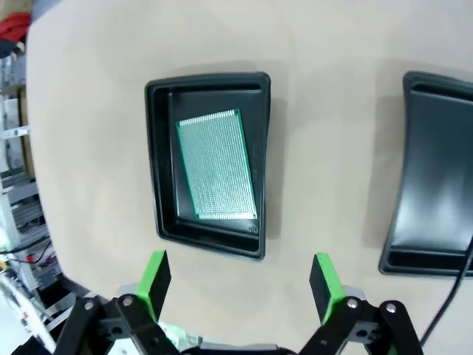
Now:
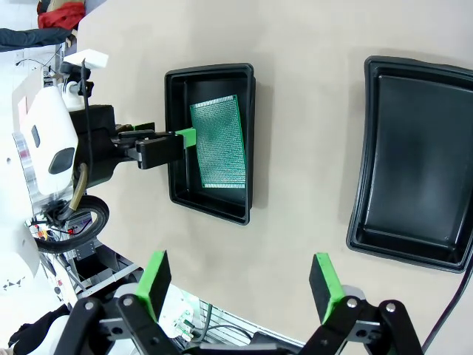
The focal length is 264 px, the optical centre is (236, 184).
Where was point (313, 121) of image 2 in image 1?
[337, 140]
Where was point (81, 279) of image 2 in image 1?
[46, 308]
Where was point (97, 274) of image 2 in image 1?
[61, 300]
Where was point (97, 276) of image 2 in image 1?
[61, 302]
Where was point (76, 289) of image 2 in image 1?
[43, 319]
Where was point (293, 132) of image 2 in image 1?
[312, 152]
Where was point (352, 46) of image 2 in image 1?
[379, 56]
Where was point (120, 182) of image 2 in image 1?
[87, 214]
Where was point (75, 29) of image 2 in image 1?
[22, 41]
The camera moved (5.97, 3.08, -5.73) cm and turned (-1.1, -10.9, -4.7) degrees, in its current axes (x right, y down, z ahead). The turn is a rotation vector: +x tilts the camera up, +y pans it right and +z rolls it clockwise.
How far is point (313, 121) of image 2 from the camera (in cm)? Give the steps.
In image 1: (337, 140)
Lens distortion: too large to triangulate
Depth ≈ 27.3 cm
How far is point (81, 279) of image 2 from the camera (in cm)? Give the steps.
In image 1: (46, 308)
Lens distortion: too large to triangulate
Depth ≈ 228.5 cm
